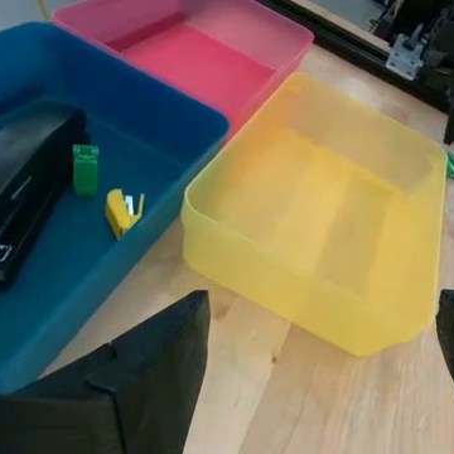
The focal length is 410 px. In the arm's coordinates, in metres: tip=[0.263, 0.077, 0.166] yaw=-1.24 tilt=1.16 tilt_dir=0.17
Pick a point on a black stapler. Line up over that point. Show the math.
Black stapler: pixel (5, 189)
Going straight down, the gripper lands: below the picture
Error right in the picture ≈ -0.137 m
Error up in the picture ≈ 0.110 m
Picture right, in the arm's axes = (cos(yaw), sin(yaw)) = (cos(-1.24), sin(-1.24)) = (0.325, -0.946)
Picture up, in the arm's axes = (-sin(yaw), cos(yaw)) = (0.946, 0.325)
Move = error right · picture right + error up · picture up = -0.137 · (0.325, -0.946) + 0.110 · (0.946, 0.325) = (0.060, 0.165) m
New position = tip + move = (0.263, 0.077) + (0.060, 0.165) = (0.323, 0.242) m
Distance to move = √(0.060² + 0.165²) = 0.176 m
Lined up before the move (within 0.02 m)? 0.176 ≥ 0.02, so no
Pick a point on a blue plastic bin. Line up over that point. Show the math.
Blue plastic bin: pixel (165, 133)
Going straight down, the gripper lands: below the picture
Error right in the picture ≈ -0.072 m
Error up in the picture ≈ 0.251 m
Picture right, in the arm's axes = (cos(yaw), sin(yaw)) = (cos(-1.24), sin(-1.24)) = (0.325, -0.946)
Picture up, in the arm's axes = (-sin(yaw), cos(yaw)) = (0.946, 0.325)
Move = error right · picture right + error up · picture up = -0.072 · (0.325, -0.946) + 0.251 · (0.946, 0.325) = (0.214, 0.150) m
New position = tip + move = (0.263, 0.077) + (0.214, 0.150) = (0.477, 0.227) m
Distance to move = √(0.214² + 0.150²) = 0.261 m
Lined up before the move (within 0.02 m)? 0.261 ≥ 0.02, so no
